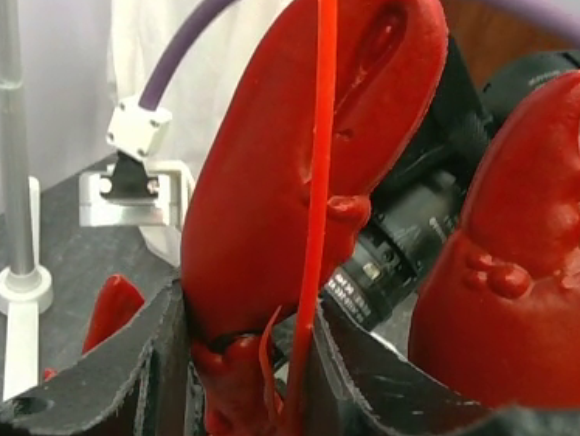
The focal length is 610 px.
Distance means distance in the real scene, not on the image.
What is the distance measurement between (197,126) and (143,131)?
0.23 m

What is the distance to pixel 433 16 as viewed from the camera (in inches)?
4.22

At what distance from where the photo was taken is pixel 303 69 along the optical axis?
0.11 metres

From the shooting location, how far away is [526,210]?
0.11 m

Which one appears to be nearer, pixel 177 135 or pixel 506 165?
pixel 506 165

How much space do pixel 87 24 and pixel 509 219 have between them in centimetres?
72.3

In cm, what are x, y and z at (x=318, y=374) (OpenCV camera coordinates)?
(0.5, 2.6, 10.2)

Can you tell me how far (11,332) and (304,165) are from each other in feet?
1.79

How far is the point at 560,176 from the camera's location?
4.38 inches

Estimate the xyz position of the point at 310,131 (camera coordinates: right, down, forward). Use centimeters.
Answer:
(0.4, -1.6, 11.2)

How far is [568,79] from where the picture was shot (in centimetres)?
11.4

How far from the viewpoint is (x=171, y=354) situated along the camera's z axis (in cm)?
10.2

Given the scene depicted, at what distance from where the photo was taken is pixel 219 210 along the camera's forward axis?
0.12 metres

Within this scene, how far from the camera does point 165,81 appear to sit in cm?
22.6

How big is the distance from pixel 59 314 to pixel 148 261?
0.12 m

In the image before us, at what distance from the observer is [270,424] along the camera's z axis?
13.1 centimetres

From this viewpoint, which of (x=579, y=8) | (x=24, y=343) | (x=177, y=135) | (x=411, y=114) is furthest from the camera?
(x=579, y=8)

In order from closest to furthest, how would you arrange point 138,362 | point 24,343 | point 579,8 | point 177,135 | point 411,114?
point 138,362, point 411,114, point 177,135, point 24,343, point 579,8

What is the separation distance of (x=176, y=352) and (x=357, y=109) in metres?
0.06

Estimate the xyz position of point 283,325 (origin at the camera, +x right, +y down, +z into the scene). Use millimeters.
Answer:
(-2, 22, 125)

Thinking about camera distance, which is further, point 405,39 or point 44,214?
point 44,214

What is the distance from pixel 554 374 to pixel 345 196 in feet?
0.17

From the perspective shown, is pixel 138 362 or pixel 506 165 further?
pixel 506 165
